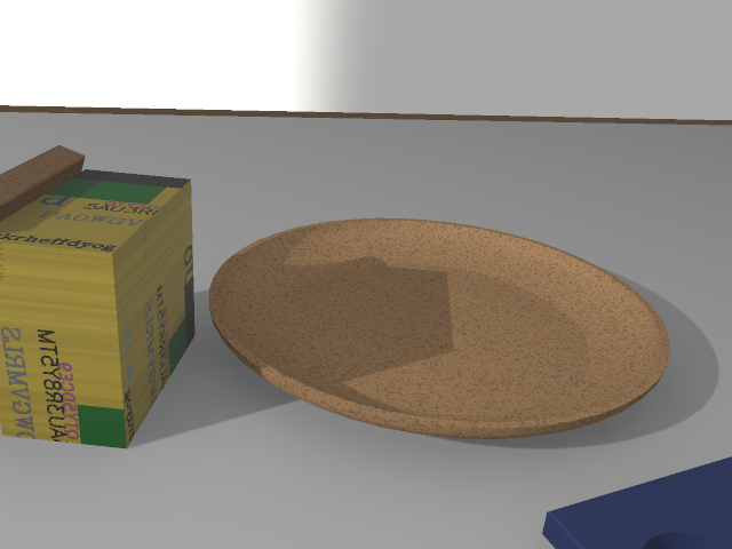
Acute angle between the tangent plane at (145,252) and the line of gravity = 0°
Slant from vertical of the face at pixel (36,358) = 0°
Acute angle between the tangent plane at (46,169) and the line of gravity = 71°
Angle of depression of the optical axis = 24°
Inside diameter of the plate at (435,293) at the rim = 18 cm
